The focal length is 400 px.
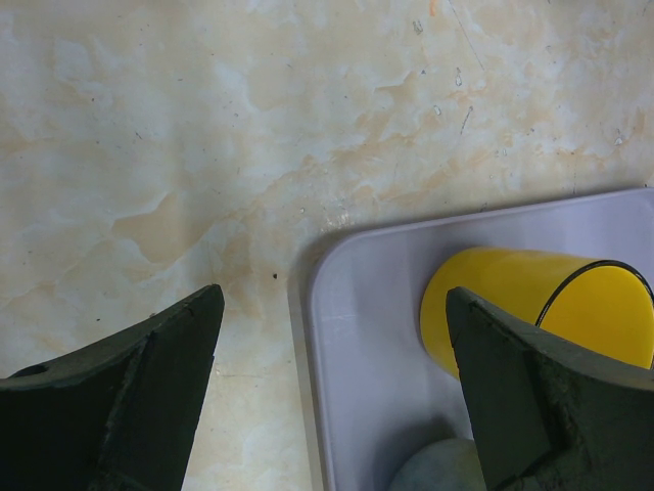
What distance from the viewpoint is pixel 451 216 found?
24.7 cm

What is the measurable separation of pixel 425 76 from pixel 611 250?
0.668ft

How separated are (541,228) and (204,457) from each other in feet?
0.82

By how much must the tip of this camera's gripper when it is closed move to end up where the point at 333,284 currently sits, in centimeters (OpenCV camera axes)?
(0.0, 0.2, 6.7)

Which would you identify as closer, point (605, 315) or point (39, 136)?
point (39, 136)

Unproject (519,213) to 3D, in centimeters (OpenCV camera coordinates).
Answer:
(12.5, -2.2, 26.4)

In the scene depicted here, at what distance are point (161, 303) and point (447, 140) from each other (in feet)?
0.60

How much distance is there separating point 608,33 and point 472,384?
0.30 m

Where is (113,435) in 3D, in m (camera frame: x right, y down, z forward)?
(-0.043, 0.037, 0.078)

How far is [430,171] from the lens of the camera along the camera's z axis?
0.24 metres

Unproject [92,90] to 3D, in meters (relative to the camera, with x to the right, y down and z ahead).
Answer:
(-0.103, -0.067, 0.169)

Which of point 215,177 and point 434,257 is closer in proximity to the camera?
point 215,177

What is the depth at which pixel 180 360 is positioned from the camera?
0.362 feet

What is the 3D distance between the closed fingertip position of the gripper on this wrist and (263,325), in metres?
0.07

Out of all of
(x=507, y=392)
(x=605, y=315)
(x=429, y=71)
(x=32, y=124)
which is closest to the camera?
(x=507, y=392)

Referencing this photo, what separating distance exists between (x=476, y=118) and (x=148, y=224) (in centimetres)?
19.8

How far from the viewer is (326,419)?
22.0 centimetres

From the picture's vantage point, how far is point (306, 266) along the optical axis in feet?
0.70

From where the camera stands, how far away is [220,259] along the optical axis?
0.644 feet

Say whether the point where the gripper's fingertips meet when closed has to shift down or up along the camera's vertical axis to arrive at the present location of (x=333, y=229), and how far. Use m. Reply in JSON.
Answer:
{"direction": "up", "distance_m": 0.028}

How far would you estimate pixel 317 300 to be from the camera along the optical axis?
0.699 feet

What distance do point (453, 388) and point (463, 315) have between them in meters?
0.15

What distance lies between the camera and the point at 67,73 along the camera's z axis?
0.17m

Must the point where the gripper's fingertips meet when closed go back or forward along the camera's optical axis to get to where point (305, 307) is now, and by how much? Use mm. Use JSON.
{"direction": "forward", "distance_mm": 67}

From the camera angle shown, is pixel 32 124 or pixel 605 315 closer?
pixel 32 124

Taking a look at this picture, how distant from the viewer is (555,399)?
0.248ft

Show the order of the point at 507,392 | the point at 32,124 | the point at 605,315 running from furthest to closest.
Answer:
the point at 605,315 → the point at 32,124 → the point at 507,392
